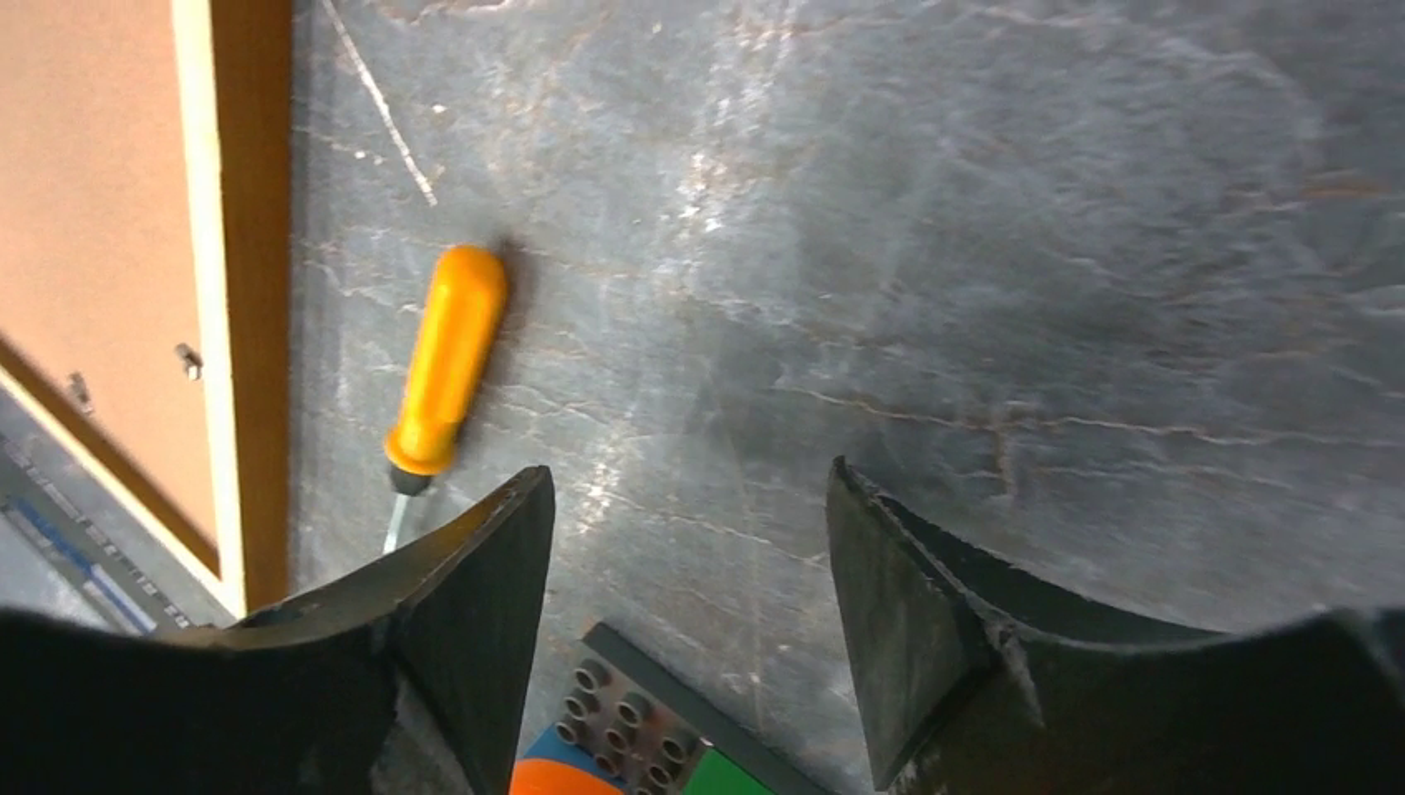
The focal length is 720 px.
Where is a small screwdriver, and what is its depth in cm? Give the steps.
Location: (466, 302)
Edge pixels: (404, 391), (466, 411)
Size in pixels = √((466 - 404)² + (411 - 391)²) = 65 px
Real size ≈ 1.7 cm
Depth = focal length × real size / size in pixels = 720 × 1.7 / 65 = 18.8 cm
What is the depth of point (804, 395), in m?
0.149
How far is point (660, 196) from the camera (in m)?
0.147
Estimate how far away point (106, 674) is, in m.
0.041
